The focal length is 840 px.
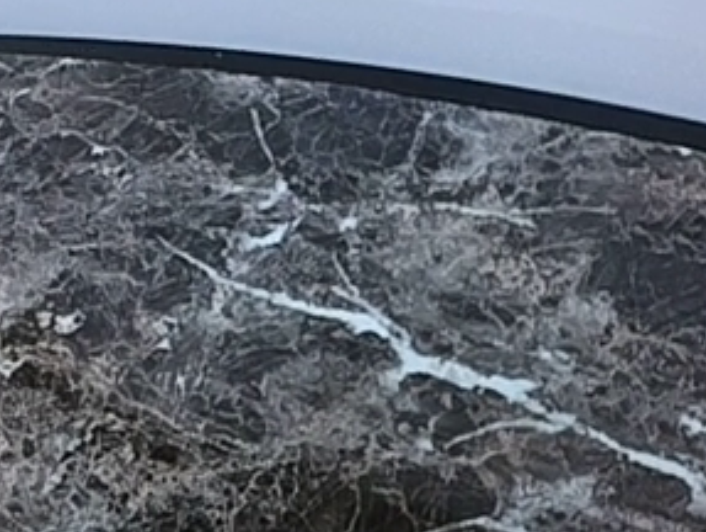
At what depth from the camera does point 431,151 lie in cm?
41.0

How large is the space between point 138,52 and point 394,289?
246 mm

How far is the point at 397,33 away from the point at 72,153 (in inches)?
7.55

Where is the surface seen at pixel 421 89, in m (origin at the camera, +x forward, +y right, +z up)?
(0.437, 0.035, 0.093)

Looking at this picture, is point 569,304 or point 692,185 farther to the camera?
point 692,185

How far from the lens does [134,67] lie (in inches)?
19.38

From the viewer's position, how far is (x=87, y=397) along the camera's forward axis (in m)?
0.370

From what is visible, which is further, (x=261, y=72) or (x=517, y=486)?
(x=261, y=72)

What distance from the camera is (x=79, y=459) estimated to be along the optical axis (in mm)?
354

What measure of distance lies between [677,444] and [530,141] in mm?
167

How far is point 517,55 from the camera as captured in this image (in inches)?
16.56

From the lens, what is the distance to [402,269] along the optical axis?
375mm

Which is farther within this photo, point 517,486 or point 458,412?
point 458,412

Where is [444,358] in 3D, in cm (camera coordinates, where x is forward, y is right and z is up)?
(34.7, 3.8, -3.8)

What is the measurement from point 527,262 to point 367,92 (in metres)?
0.138

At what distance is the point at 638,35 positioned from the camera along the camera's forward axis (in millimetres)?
380

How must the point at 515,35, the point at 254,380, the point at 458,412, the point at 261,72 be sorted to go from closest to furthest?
the point at 458,412 → the point at 254,380 → the point at 515,35 → the point at 261,72

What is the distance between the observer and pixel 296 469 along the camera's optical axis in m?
0.332

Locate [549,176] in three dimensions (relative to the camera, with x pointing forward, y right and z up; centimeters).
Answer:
(38.9, 9.2, 4.3)

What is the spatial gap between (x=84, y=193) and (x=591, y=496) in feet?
0.989

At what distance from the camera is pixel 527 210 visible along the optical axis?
1.249 feet

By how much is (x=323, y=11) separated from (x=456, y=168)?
0.399 feet

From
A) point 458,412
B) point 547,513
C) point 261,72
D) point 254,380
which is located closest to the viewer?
point 547,513
